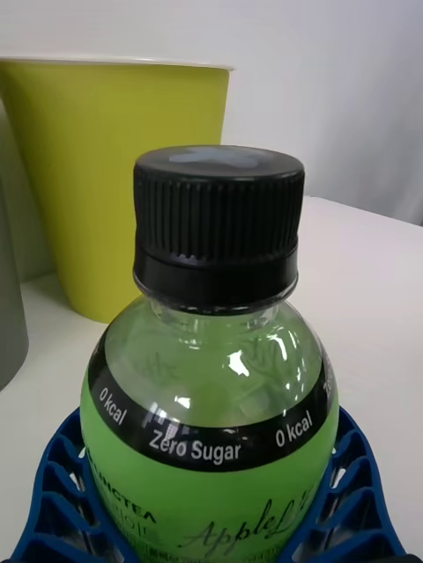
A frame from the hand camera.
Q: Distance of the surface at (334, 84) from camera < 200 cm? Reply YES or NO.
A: YES
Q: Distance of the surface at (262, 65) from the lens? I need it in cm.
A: It's roughly 54 cm from the lens.
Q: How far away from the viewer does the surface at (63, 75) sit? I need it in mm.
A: 227 mm or so.
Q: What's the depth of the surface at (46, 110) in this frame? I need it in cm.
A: About 24 cm.
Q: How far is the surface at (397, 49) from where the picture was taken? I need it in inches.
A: It's roughly 28 in from the lens.
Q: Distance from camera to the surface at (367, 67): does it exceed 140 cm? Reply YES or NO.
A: NO
